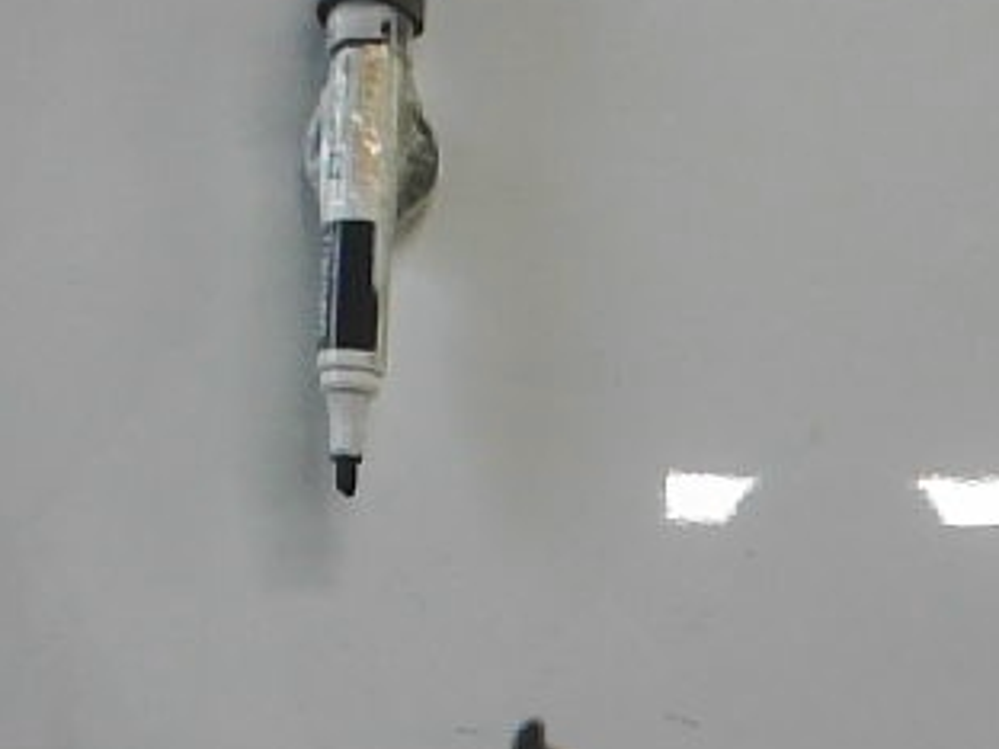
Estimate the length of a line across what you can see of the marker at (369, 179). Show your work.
Physical size: about 2.8 cm
Endpoints: (308, 179), (433, 179)
Apparent size = 433 - 308 = 125 px
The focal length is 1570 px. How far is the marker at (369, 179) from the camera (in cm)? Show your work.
Depth = focal length * physical size / apparent size = 1570 * 2.8 / 125 = 35.2 cm
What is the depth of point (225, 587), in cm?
35.4
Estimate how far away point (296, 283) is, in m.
0.35
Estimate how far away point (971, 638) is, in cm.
34.8
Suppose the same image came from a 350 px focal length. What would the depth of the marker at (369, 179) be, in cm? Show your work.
Depth = focal length * physical size / apparent size = 350 * 2.8 / 125 = 7.8 cm
